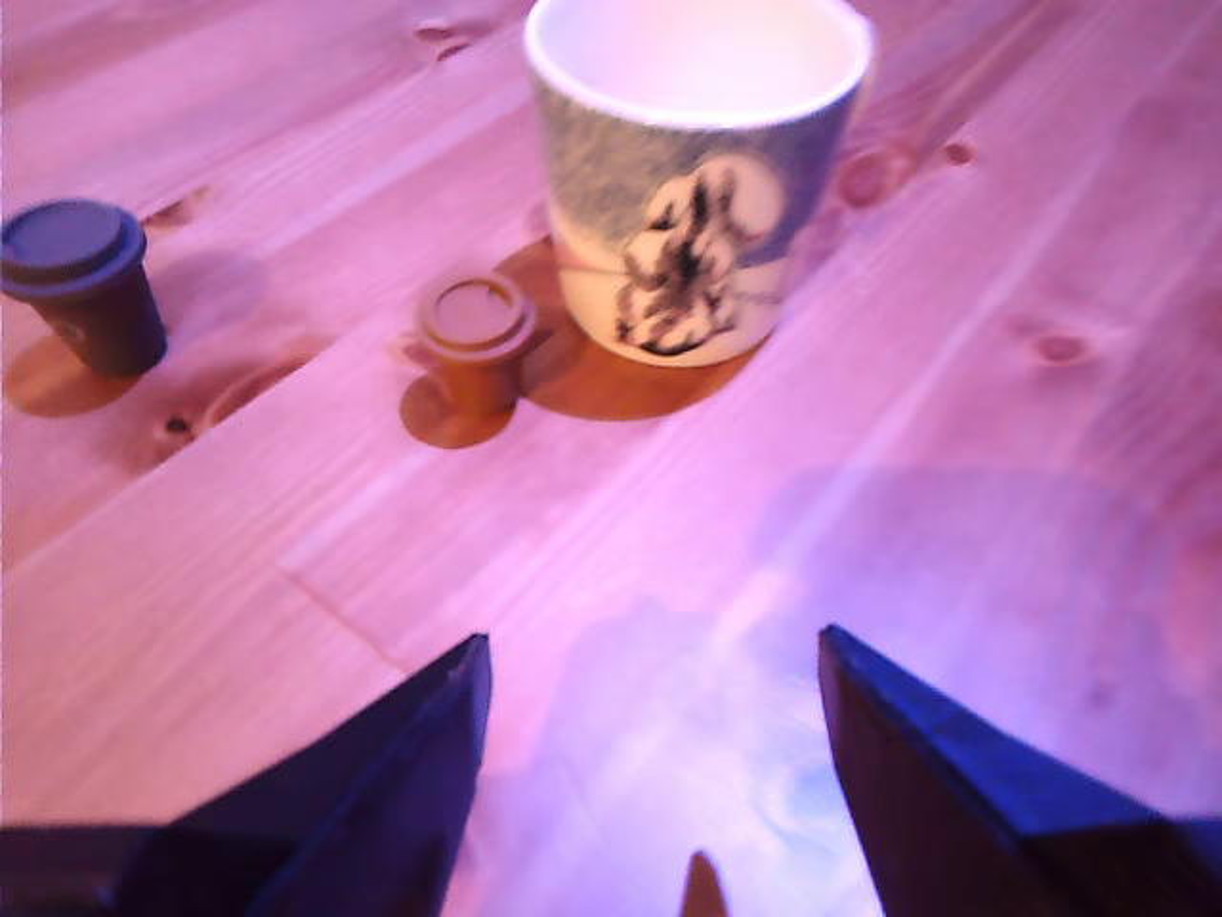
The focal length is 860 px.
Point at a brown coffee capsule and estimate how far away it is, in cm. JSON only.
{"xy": [478, 319], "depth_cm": 22.2}
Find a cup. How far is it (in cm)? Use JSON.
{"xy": [655, 220], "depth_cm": 20.7}
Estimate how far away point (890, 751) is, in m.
0.10
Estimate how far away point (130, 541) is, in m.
0.21
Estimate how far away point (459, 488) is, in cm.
22.3
